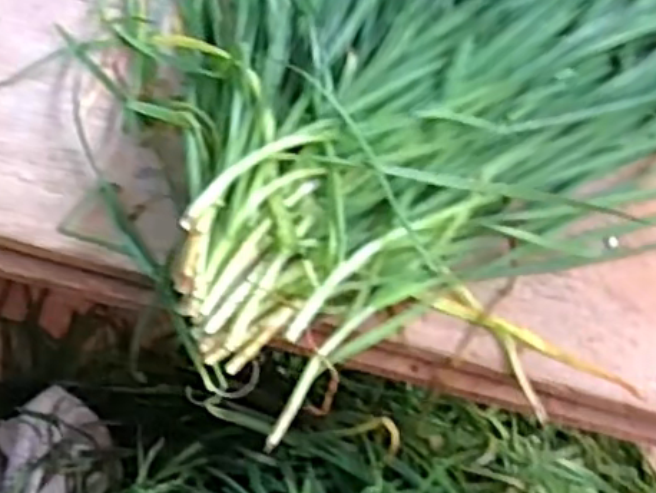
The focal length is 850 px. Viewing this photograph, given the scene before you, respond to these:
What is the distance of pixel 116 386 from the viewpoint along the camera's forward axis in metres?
0.80

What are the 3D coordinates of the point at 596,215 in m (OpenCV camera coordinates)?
(0.159, -0.017, 0.537)

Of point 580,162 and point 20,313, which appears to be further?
point 20,313

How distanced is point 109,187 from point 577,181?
28.4cm

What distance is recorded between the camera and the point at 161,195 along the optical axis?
504 millimetres

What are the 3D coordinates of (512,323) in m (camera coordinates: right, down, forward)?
(0.100, 0.043, 0.485)

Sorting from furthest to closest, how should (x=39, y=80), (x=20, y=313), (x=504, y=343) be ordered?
1. (x=20, y=313)
2. (x=39, y=80)
3. (x=504, y=343)

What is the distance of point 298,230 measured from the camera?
0.45 meters

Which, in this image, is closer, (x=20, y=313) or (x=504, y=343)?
(x=504, y=343)

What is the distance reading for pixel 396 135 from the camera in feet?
1.65

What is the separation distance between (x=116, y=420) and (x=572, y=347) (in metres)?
0.43

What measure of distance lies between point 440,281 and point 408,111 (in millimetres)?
101

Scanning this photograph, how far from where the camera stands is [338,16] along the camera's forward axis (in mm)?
576

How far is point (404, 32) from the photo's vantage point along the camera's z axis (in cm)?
54.2

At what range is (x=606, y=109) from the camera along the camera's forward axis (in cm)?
56.4

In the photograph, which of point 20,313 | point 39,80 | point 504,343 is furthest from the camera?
point 20,313

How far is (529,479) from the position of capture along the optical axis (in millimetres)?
582

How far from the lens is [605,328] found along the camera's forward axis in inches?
19.57

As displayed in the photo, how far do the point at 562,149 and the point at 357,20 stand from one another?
0.15 metres

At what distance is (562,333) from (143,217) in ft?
0.81

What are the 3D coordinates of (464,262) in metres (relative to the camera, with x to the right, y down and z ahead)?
(0.077, 0.010, 0.499)

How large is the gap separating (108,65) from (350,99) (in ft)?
0.56
